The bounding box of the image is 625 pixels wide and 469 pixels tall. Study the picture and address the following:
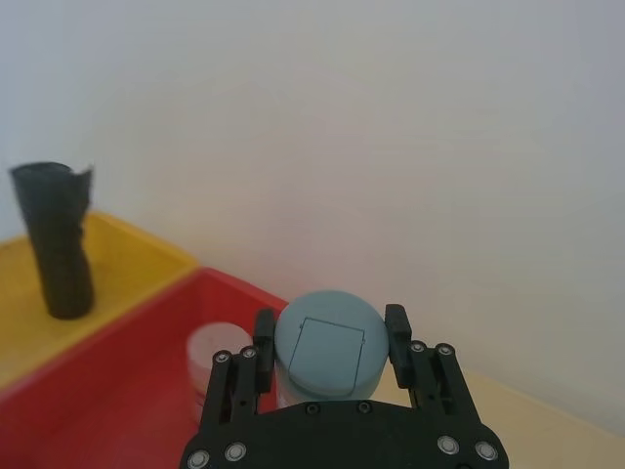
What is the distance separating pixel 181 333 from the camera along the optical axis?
35.4 centimetres

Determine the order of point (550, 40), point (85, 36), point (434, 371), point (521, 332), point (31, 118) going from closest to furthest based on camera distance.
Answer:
point (434, 371) → point (550, 40) → point (521, 332) → point (85, 36) → point (31, 118)

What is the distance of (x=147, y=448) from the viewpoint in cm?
27.4

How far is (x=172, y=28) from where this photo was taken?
37.0 cm

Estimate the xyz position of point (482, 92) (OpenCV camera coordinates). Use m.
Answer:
(0.117, -0.096, 0.257)

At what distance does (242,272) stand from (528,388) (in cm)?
30.6

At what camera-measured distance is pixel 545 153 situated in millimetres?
251

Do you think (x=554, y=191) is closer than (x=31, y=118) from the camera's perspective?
Yes

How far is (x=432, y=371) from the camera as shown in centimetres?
13.9

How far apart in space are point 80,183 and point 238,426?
276 millimetres

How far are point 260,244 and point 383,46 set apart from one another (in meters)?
0.229

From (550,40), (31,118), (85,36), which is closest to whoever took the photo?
(550,40)

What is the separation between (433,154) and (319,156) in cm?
9.8

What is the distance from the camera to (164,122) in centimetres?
42.3

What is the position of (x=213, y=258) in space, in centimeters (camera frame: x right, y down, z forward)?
(-11.7, 2.9, 47.2)

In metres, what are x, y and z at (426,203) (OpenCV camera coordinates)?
(0.094, -0.025, 0.309)

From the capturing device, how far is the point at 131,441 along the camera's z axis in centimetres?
27.8

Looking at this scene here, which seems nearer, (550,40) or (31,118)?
(550,40)

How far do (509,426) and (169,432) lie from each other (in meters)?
0.251

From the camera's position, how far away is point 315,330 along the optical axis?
153 millimetres

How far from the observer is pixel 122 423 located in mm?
288

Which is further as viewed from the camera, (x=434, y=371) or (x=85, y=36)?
(x=85, y=36)

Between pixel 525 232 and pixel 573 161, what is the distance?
2.24 inches
